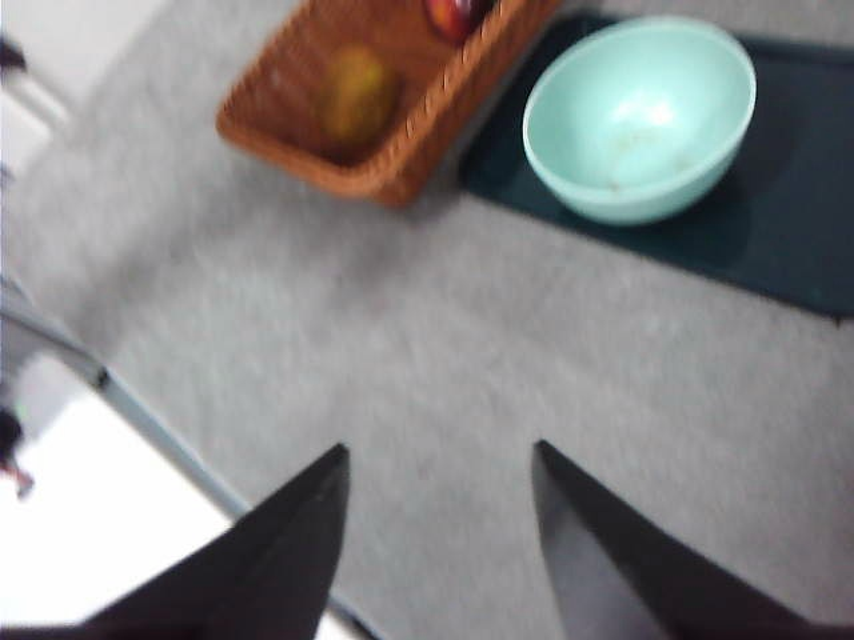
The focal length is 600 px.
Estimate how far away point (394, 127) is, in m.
0.47
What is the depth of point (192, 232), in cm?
51.7
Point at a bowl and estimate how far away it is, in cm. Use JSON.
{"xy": [638, 118], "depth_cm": 38.5}
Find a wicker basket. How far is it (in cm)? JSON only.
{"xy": [402, 146], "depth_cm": 37.7}
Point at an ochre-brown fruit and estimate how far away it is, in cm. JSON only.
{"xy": [354, 92], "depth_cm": 43.4}
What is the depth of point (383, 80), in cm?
44.4
